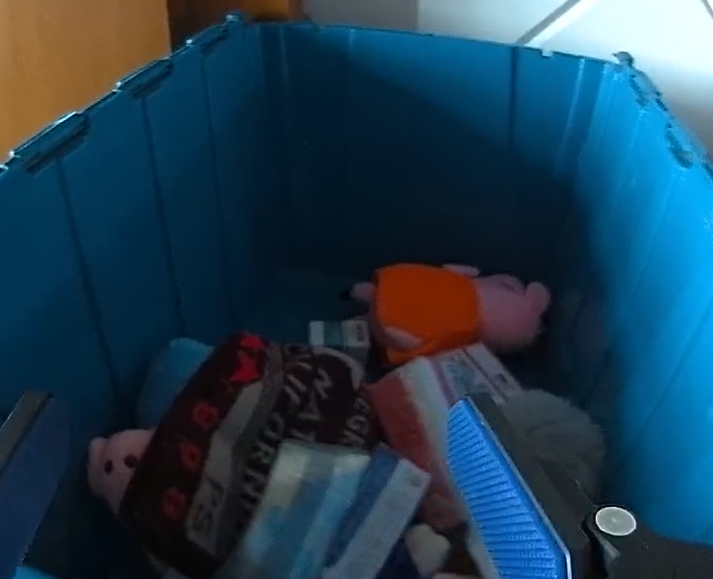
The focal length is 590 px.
From this vantage point, how far off is the dark printed cloth located at (231,437) (centimeters)?
About 32.5 centimeters.
From this vantage point, how far off is the spot at pixel (517,209) (centimeters)?
About 63.1 centimeters.
From this vantage point, how far off is the spot at pixel (147,292) (centimeters)?
About 42.0 centimeters.
From this vantage point, how far off is the spot at pixel (570,58) (centimeters)?
About 53.3 centimeters.
From this vantage point, how far off is the spot at pixel (470,213) (centimeters)?
About 64.4 centimeters.
From this vantage point, how far off is the spot at pixel (461,80) (centimeters)?
About 56.4 centimeters.
How far away from the viewer does the spot at pixel (711,317) sit (centimeters)?
Maybe 26.7 centimeters.
What depth does the camera see the spot at pixel (215,530) at (centimeters)?
It's 28.2 centimeters away.
